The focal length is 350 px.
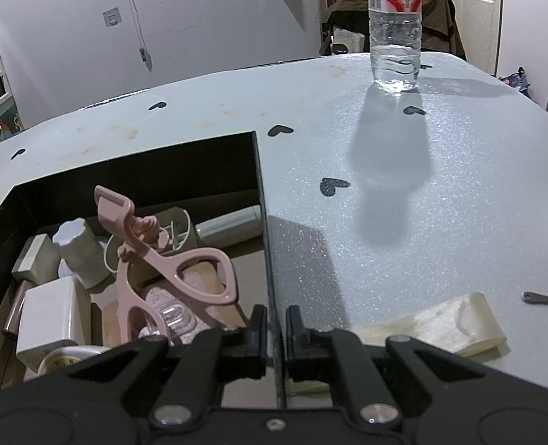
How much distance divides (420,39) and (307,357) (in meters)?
0.428

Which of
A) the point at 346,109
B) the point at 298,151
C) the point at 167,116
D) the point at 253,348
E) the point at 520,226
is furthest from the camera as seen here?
the point at 167,116

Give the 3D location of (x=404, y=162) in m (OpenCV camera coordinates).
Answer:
(0.114, -0.053, 0.290)

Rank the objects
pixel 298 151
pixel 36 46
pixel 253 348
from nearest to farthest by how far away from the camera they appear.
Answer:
pixel 253 348, pixel 298 151, pixel 36 46

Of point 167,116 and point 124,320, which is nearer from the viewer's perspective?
point 124,320

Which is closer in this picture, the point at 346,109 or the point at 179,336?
the point at 179,336

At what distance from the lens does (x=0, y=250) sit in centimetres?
19.4

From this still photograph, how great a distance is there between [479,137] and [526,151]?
0.053 meters

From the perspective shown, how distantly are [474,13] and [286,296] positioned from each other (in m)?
2.094

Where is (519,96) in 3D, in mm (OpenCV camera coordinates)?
(347, -180, 386)

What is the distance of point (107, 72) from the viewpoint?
1.007 m

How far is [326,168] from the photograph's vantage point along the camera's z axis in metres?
0.296

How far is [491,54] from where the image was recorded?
1.467m

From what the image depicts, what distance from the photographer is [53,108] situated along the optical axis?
1.033m

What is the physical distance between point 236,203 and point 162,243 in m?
0.063

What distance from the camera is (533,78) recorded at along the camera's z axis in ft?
3.965

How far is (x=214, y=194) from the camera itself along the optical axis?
0.794 feet

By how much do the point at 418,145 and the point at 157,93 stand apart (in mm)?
414

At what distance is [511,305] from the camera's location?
0.170 m

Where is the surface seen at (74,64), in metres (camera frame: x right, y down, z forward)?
(-0.674, -0.535, 0.961)

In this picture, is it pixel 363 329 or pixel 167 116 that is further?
pixel 167 116

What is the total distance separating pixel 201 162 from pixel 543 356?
240 mm

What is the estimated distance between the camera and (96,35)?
92.0cm
